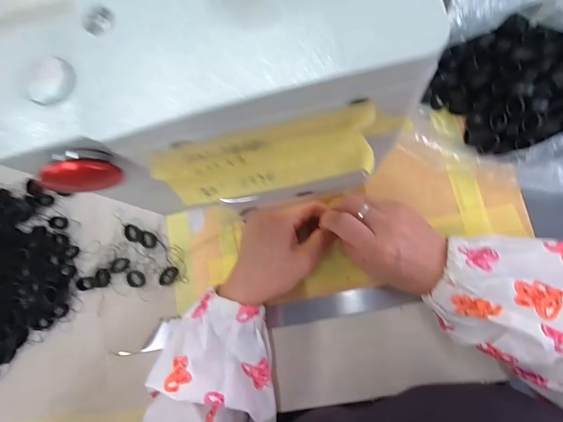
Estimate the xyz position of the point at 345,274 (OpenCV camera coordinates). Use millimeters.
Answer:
(64, 63, 326)

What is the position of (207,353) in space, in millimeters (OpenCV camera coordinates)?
(-58, 114, 264)

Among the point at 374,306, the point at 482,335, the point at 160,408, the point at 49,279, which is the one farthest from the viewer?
the point at 49,279

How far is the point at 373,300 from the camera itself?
32.5cm

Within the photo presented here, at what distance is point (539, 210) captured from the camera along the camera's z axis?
1.062 ft

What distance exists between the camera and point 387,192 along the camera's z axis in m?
0.332

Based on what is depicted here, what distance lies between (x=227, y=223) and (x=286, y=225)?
0.091m

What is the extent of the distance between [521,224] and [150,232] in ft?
1.235

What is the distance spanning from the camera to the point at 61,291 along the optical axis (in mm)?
362

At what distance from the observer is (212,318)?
269 mm

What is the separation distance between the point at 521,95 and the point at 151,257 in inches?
15.55

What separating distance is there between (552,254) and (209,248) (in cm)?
30.4

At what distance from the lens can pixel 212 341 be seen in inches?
10.57

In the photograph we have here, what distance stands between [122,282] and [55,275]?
7.9cm

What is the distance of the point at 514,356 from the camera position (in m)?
0.238

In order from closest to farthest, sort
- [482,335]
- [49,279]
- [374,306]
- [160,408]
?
[482,335] < [160,408] < [374,306] < [49,279]

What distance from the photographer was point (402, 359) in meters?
0.303

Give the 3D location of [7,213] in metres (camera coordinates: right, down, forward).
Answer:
(-0.317, 0.004, 0.391)

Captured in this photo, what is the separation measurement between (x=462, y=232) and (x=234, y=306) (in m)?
0.226

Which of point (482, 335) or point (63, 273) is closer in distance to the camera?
point (482, 335)

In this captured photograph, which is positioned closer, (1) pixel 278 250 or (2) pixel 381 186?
(1) pixel 278 250

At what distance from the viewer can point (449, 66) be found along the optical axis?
0.332 metres
